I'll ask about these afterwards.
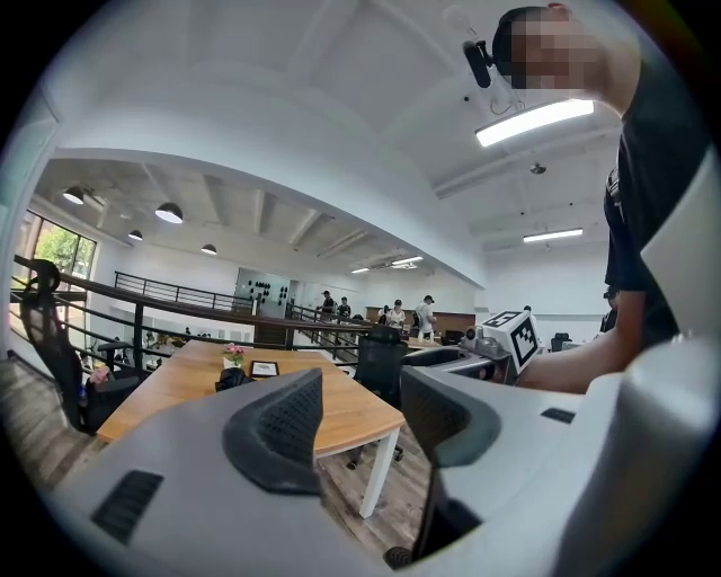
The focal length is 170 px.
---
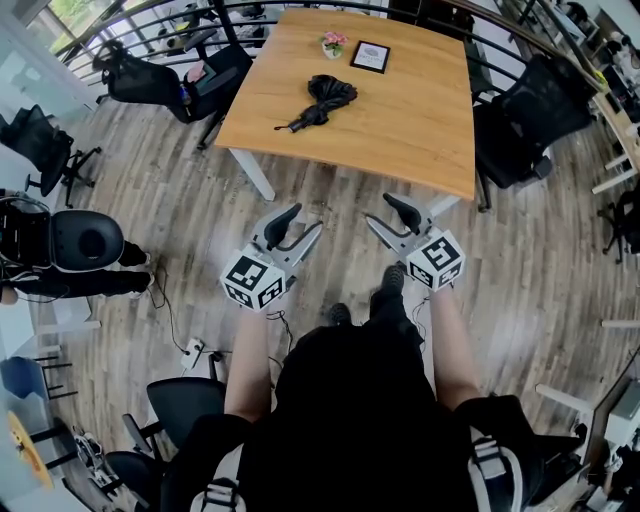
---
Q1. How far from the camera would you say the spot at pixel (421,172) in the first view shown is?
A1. 2.54 metres

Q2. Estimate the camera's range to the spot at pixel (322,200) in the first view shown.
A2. 1.54 metres

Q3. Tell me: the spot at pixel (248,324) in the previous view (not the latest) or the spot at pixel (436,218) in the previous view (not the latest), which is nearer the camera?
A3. the spot at pixel (248,324) in the previous view (not the latest)

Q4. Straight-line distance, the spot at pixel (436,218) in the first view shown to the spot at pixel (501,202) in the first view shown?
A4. 1.53 metres

